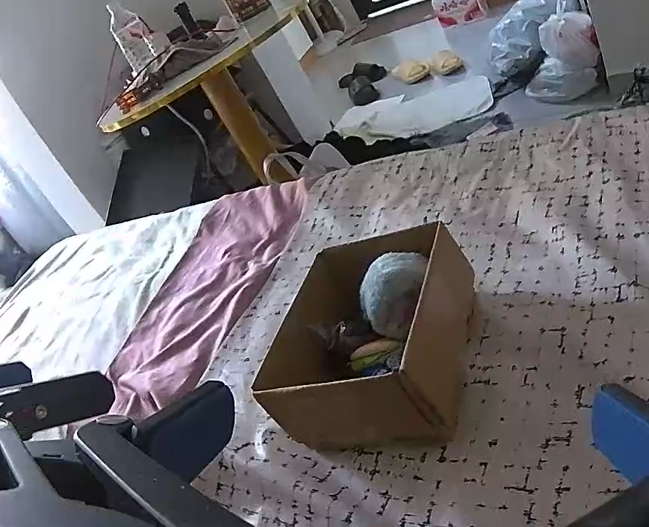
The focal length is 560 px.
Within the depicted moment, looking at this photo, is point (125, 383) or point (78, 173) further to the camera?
point (78, 173)

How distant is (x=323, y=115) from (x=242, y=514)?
1.96 m

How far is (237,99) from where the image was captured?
52.31 inches

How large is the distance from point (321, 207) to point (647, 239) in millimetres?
531

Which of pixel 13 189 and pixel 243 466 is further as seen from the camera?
pixel 13 189

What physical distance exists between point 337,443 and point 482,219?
0.35 metres

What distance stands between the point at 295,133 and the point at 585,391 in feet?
5.98

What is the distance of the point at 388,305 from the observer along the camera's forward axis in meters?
0.54

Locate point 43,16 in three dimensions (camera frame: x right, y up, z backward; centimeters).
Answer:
(-103.8, 85.6, -168.0)

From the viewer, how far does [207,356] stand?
2.551 ft

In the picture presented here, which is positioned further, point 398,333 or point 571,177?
point 571,177

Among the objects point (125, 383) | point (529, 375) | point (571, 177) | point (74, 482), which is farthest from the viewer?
point (125, 383)

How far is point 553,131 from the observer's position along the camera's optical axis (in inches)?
29.41

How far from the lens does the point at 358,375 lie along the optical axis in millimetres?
556

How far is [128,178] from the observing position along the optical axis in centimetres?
174.2

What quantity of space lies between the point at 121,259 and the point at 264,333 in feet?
2.02

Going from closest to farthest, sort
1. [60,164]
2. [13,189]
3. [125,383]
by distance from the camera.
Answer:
1. [125,383]
2. [60,164]
3. [13,189]

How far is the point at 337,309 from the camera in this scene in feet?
2.10

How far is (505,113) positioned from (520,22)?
33.8cm

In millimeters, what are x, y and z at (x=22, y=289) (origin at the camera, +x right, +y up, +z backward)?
(-890, -77, -1463)

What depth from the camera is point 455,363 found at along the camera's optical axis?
1.612 ft

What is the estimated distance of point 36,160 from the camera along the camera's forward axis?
5.999ft

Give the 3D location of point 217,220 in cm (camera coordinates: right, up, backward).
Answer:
(-21.0, 8.3, -108.0)
